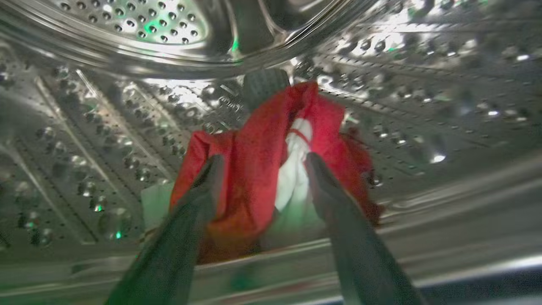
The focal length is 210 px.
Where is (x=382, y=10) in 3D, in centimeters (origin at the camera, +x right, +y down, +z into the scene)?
(14.6, -17.7, 26.3)

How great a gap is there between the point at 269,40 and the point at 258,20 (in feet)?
0.107

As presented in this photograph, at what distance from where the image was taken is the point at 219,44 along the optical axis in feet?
0.984

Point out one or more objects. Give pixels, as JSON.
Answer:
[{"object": "drum", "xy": [106, 126]}]

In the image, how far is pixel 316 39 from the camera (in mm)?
307

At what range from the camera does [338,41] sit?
0.295 metres

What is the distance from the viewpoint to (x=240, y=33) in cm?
29.5

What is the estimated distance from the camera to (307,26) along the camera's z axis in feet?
0.972

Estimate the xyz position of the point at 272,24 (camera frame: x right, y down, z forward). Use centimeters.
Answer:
(0.4, -17.2, 29.0)

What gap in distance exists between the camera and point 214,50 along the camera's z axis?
0.991 feet

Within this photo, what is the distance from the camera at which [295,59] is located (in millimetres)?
317

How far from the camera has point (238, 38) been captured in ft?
0.984
